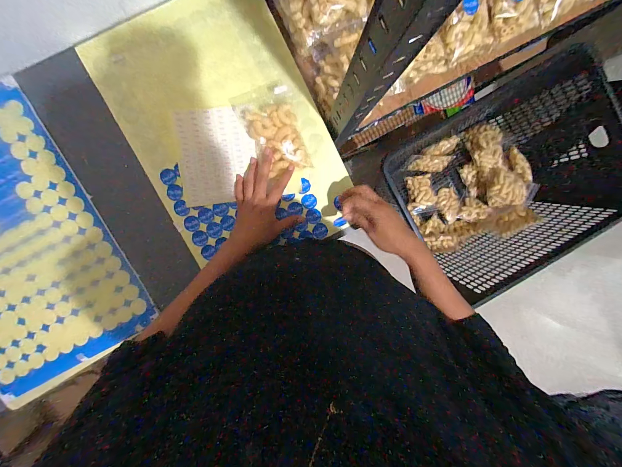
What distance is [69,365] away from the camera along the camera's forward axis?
47.5 cm

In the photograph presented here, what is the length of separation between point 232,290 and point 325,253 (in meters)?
0.17

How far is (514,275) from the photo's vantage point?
24.57 inches

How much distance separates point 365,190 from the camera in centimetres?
43.6

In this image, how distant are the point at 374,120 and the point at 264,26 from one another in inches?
9.82

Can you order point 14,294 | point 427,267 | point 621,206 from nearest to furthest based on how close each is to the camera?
point 427,267, point 14,294, point 621,206

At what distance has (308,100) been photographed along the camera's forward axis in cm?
47.0

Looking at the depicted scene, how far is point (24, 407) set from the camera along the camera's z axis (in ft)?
1.57

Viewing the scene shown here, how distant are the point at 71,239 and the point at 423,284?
1.934 ft

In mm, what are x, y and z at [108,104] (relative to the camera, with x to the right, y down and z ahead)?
(-335, -214, 443)

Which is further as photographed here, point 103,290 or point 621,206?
point 621,206

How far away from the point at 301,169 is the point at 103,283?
0.40 metres

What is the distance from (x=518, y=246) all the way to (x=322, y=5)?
2.347 feet

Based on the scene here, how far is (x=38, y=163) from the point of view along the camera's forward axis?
44.2 centimetres

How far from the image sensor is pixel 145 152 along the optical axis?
45.2cm

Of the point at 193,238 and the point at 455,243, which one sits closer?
the point at 193,238

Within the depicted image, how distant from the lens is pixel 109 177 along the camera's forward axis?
1.540ft

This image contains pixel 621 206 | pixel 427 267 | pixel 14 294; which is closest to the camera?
pixel 427 267

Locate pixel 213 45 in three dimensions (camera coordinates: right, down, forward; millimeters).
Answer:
(-164, -315, 450)

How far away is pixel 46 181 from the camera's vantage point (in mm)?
446

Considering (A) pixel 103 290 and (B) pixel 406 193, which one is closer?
(A) pixel 103 290

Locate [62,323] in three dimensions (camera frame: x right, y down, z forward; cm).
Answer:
(-44.1, 16.0, 47.5)

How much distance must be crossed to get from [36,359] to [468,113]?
1181mm
